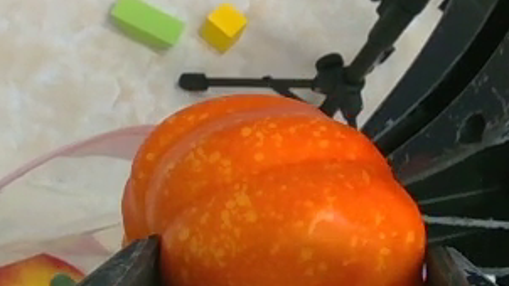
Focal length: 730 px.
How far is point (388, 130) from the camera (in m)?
0.218
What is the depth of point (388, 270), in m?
0.133
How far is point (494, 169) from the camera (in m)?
0.218
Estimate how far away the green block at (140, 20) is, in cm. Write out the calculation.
Real size ≈ 5.5 cm
Edges: (112, 7), (177, 39)
Size in pixels = sqrt((177 - 112)^2 + (39 - 7)^2) = 72 px
Depth = focal length * real size / size in pixels = 730 * 5.5 / 72 = 55.8 cm
